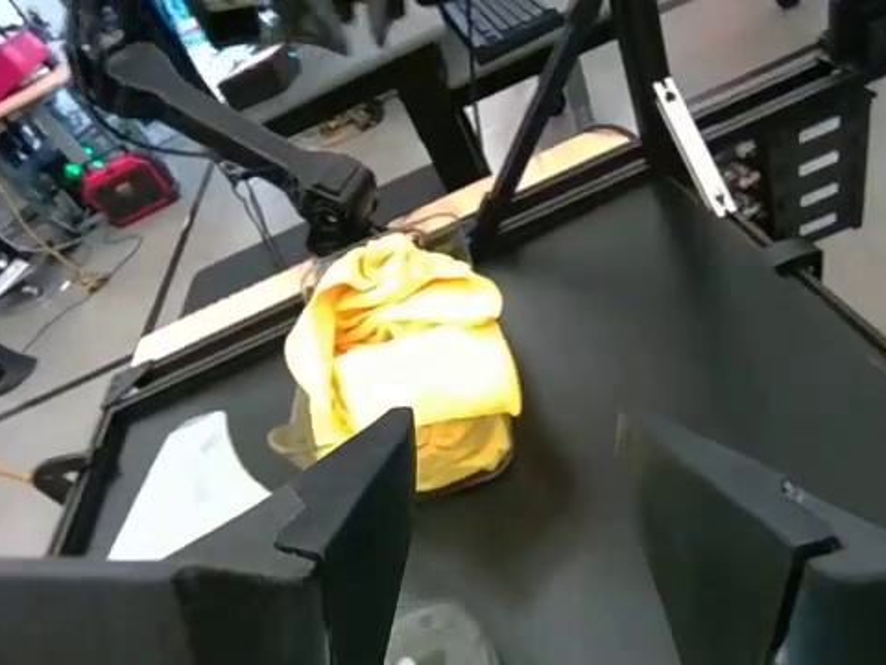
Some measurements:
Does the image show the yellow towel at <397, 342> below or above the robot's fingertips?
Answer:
The yellow towel at <397, 342> appears above the robot's fingertips in the image.
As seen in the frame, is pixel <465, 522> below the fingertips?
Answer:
Yes.
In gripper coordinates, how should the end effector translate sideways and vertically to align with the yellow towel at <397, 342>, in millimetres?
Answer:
Shift 61mm to the left and 88mm down.
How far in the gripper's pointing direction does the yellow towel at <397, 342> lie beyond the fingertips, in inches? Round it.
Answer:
11in more.
